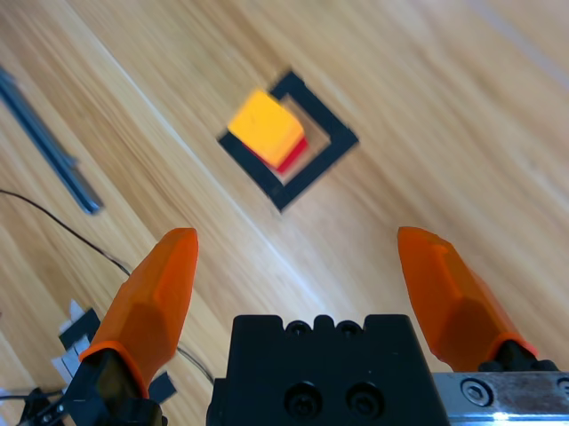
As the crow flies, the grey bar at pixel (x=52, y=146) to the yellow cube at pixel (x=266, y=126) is 27.1 centimeters.
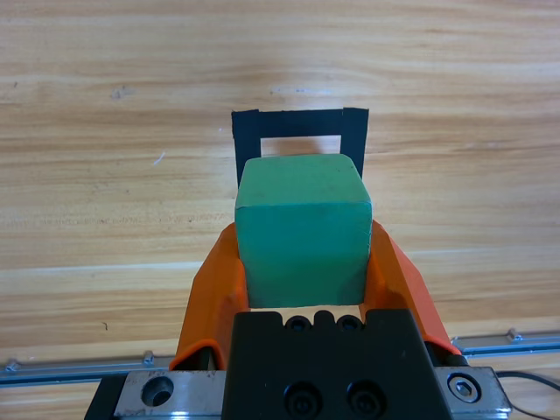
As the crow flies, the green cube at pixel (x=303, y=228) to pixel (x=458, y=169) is 23.0 centimeters.
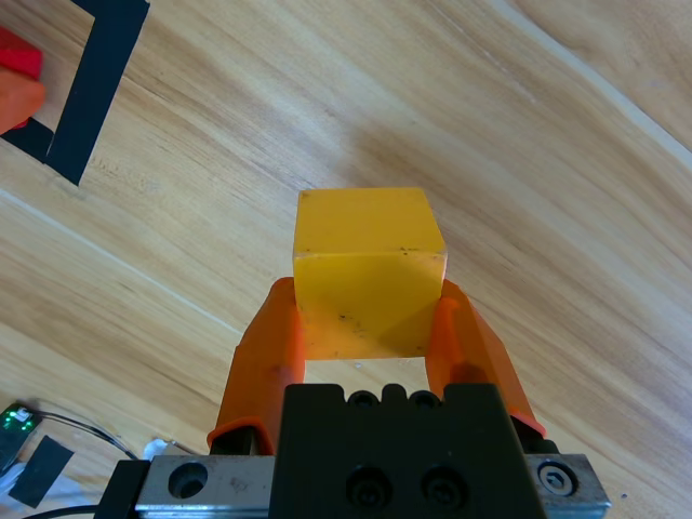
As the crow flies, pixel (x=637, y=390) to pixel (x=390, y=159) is 20.6 centimeters.
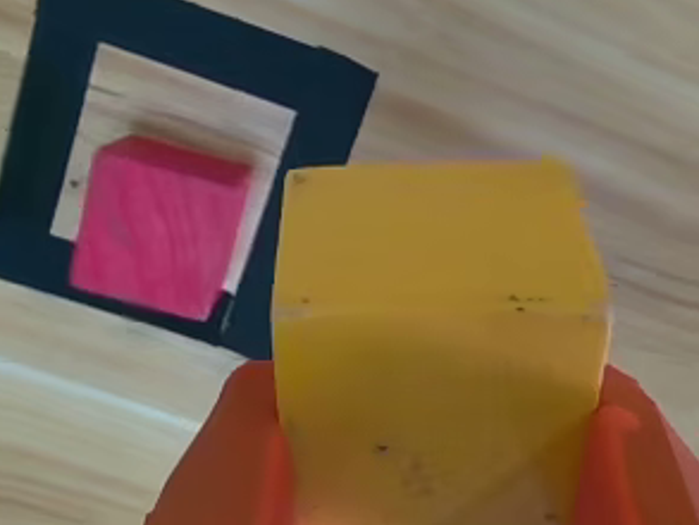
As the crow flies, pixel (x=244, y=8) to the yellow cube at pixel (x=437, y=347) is 19.6 centimeters.
